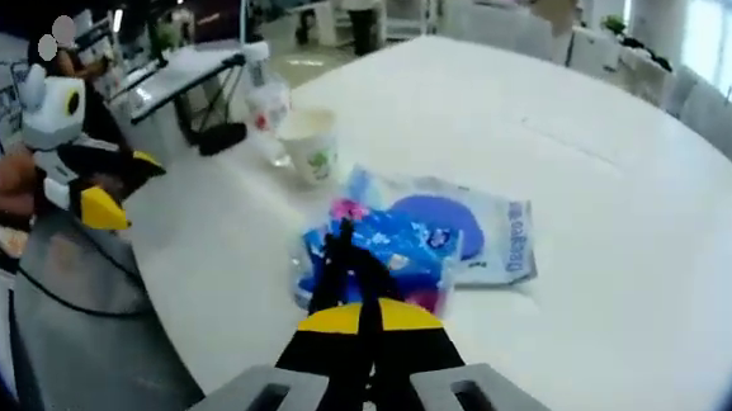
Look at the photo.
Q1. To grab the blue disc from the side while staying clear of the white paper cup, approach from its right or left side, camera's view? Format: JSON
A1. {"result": "right"}

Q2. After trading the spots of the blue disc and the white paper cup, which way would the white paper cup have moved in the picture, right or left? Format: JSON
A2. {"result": "right"}

